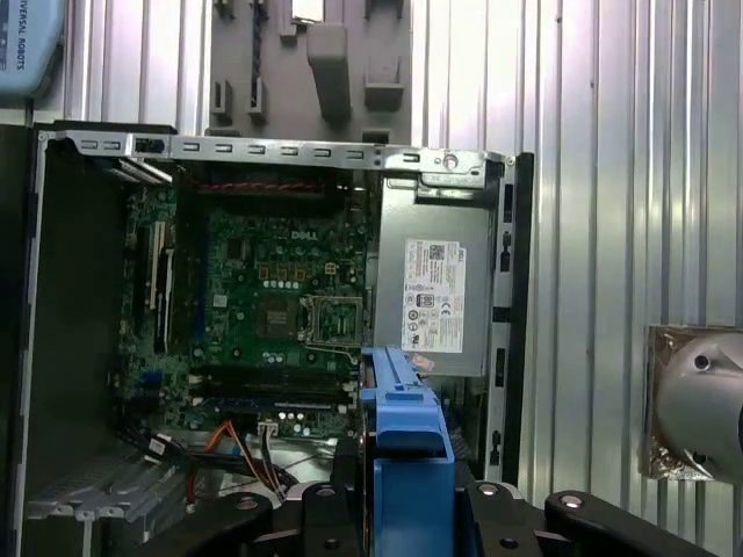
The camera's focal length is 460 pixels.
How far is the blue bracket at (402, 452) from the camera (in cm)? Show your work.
Physical span ≈ 2.0 cm
Opposite edges: (376, 455), (450, 449)
Span in the image = √((450 − 376)² + (455 − 449)²) = 74 px
Depth = focal length × physical span ÷ span in the image = 460 × 2.0 ÷ 74 = 12.4 cm
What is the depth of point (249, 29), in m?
0.476
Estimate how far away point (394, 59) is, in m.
0.479
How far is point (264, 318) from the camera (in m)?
0.459
